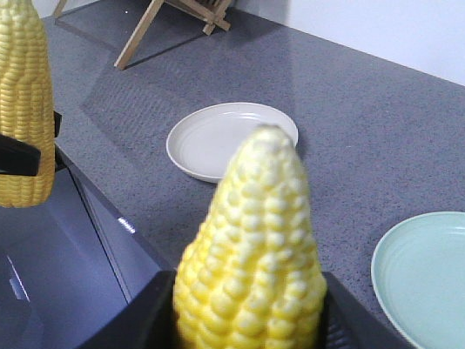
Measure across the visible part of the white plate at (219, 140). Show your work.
Physical size ≈ 19.8 cm
Opposite edges: (174, 162), (281, 111)
Size in the image = √((281 − 174)² + (162 − 111)²) = 119 px
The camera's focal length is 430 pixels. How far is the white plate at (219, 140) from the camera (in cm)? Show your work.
Distance = focal length × physical size ÷ size in the image = 430 × 19.8 ÷ 119 = 71.5 cm
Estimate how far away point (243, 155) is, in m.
0.10
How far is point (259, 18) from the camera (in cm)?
108.2
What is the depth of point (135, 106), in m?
0.82
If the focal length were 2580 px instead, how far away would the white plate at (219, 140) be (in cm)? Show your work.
Distance = focal length × physical size ÷ size in the image = 2580 × 19.8 ÷ 119 = 429.3 cm
